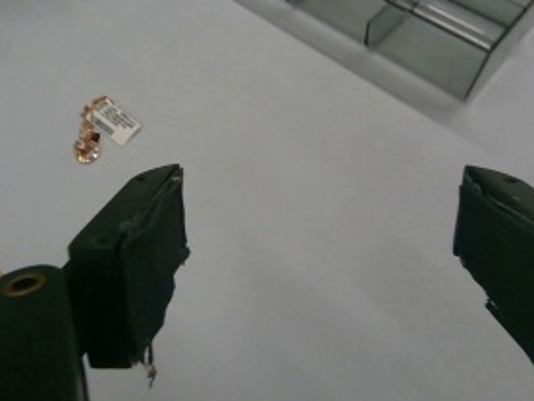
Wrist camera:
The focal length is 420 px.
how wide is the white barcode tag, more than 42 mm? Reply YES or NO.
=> NO
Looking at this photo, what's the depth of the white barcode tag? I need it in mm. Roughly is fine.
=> 229 mm
